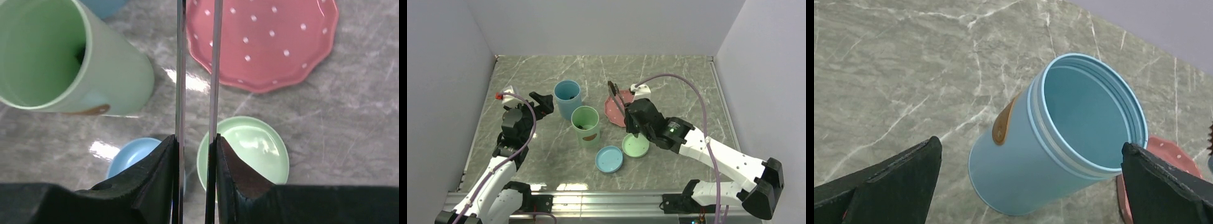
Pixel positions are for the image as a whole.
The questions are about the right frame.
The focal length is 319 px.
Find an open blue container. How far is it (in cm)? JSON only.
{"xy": [1019, 173], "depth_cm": 26.9}
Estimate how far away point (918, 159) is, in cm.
12.3
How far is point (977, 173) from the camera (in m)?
0.323
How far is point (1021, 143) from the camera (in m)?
0.252
